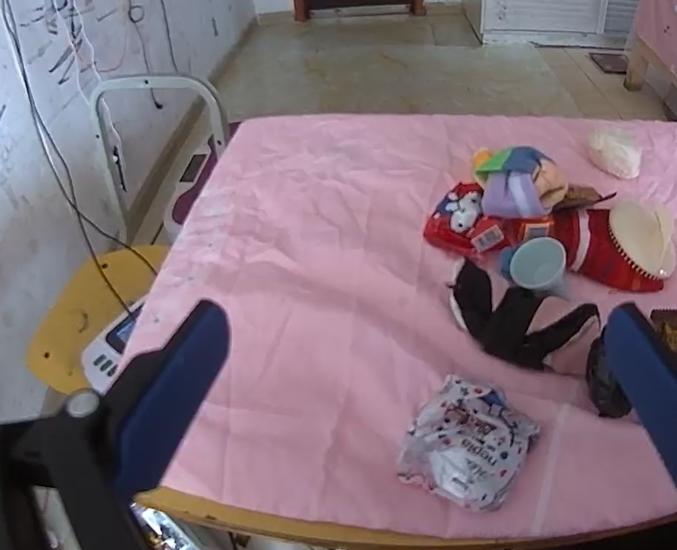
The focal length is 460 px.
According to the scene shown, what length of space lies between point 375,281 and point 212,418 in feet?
0.452

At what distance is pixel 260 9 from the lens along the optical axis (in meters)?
2.722

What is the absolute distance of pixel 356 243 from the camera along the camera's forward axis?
0.330m

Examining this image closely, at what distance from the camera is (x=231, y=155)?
1.391 feet

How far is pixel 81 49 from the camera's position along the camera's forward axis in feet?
3.556

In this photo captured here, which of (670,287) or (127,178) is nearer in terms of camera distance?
(670,287)

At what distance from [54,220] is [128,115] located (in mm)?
520

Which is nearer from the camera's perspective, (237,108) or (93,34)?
(93,34)

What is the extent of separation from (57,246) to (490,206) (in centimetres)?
119.4

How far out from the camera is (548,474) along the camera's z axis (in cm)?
20.0

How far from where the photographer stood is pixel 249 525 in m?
0.209

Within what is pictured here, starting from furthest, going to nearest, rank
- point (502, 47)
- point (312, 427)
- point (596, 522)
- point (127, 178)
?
point (502, 47) → point (127, 178) → point (312, 427) → point (596, 522)

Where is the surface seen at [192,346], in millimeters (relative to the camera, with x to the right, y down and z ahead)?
(-32, 16, 96)

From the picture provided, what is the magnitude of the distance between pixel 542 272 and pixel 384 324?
0.324ft

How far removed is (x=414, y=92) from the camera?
195.3 centimetres

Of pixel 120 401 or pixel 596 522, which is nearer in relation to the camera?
pixel 120 401

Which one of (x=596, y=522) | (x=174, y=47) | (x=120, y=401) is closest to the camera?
(x=120, y=401)

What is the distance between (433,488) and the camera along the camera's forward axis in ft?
0.669

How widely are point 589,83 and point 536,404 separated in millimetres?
2242

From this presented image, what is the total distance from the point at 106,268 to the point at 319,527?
0.765m

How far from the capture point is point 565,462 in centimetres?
20.1

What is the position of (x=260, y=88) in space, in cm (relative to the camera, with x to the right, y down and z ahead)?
(-41.0, -90.5, 212.9)

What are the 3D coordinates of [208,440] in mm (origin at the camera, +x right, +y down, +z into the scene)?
(-75, 96, 242)
